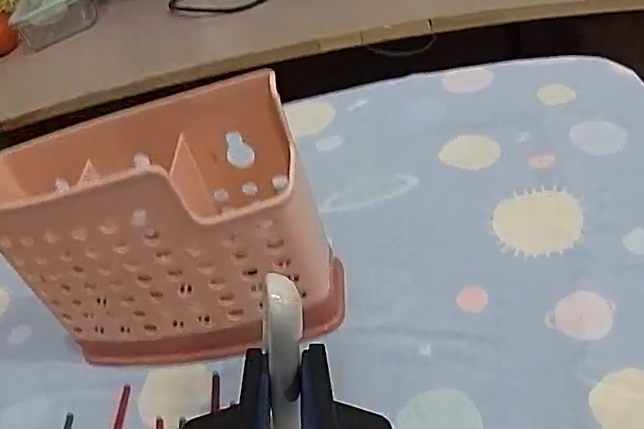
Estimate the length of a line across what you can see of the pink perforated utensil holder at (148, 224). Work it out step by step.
True size ≈ 15.8 cm
Opposite edges: (114, 113), (191, 360)
Apparent size = √((191 − 114)² + (360 − 113)²) = 259 px
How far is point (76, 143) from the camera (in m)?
0.332
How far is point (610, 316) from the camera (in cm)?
29.1
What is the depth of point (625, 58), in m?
0.652
